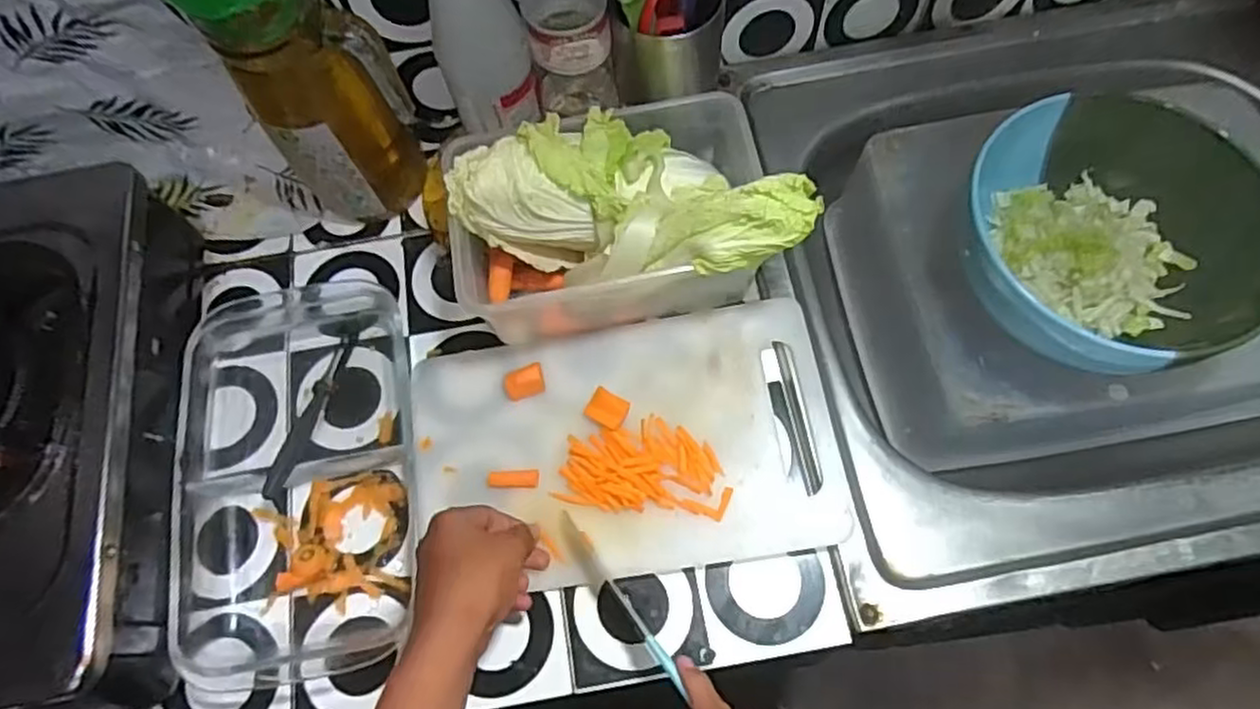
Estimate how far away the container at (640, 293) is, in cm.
56.7
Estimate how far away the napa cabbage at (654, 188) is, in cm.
54.1
